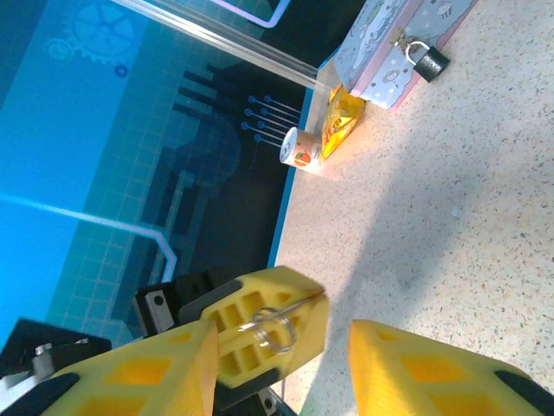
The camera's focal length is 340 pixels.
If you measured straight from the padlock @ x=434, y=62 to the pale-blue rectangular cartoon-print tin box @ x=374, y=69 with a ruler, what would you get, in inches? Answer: Approximately 2.8 inches.
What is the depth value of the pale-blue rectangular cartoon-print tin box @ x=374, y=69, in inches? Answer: Around 17.1 inches.
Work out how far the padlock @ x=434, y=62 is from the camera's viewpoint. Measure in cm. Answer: 40.2 centimetres, roughly.
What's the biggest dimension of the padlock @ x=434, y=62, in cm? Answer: Best guess, 5.3 centimetres.
